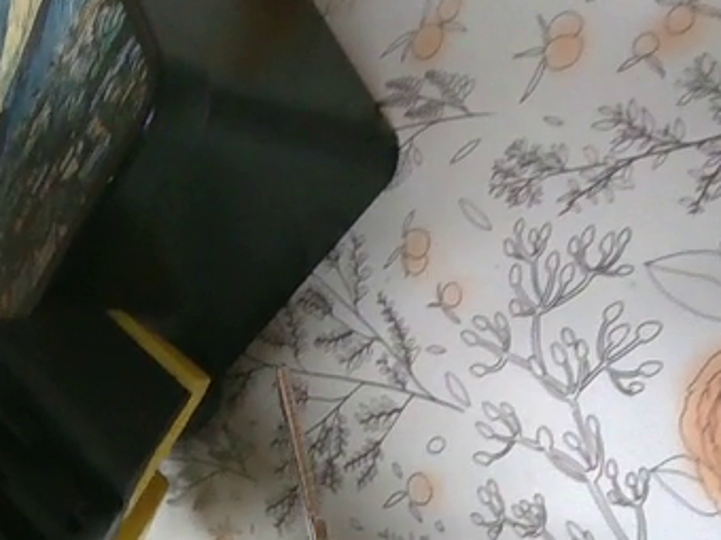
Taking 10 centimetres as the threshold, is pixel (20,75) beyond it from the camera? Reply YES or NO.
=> YES
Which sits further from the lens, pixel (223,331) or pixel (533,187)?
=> Pixel (223,331)
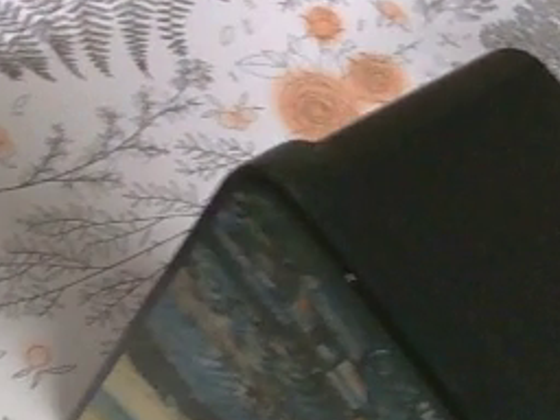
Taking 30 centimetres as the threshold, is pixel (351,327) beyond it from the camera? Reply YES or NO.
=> NO
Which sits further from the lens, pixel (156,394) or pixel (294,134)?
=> Pixel (294,134)
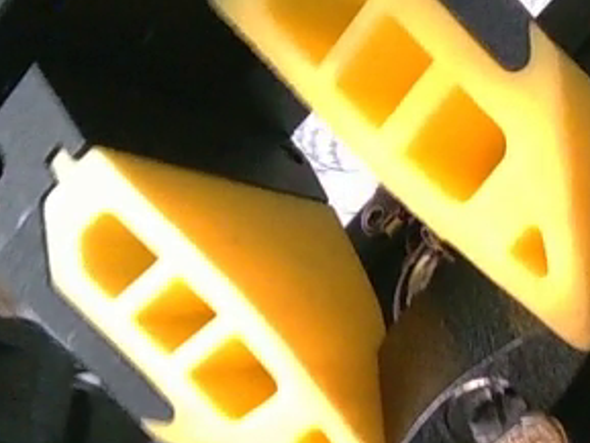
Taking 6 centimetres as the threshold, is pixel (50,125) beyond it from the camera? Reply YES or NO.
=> YES
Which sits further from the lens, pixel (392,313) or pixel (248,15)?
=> Pixel (392,313)
